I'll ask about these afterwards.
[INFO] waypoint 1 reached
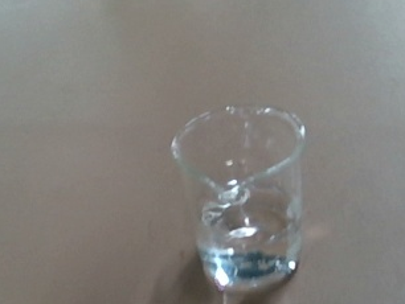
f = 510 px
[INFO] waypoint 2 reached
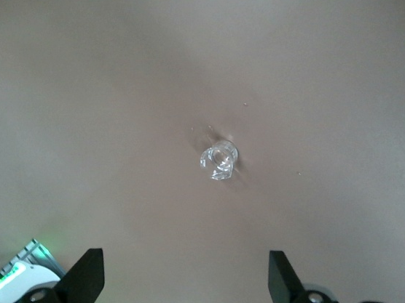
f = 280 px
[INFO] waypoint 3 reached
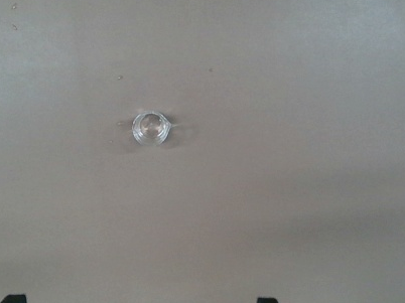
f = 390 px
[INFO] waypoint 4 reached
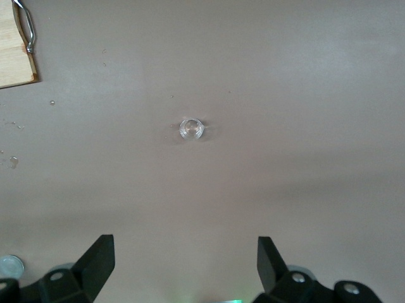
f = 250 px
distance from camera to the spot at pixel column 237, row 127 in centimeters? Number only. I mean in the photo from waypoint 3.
59.4
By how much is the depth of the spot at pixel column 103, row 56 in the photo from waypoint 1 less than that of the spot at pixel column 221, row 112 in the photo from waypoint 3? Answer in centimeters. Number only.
17.1
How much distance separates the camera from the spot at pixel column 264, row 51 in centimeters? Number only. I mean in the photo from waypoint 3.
58.2
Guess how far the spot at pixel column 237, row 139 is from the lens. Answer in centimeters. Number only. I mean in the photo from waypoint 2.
44.8
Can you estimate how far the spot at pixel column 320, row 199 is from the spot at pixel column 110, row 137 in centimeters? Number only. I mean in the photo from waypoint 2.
37.5
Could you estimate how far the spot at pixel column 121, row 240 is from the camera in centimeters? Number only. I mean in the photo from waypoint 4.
63.1
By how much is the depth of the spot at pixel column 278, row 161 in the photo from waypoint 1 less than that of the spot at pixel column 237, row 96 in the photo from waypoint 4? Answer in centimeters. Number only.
30.0
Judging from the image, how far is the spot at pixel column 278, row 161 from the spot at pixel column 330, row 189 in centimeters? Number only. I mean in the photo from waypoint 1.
3.1
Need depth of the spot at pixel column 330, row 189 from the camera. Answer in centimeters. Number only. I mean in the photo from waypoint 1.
24.7
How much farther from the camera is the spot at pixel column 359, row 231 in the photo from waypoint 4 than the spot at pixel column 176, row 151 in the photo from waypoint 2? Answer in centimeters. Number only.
14.6
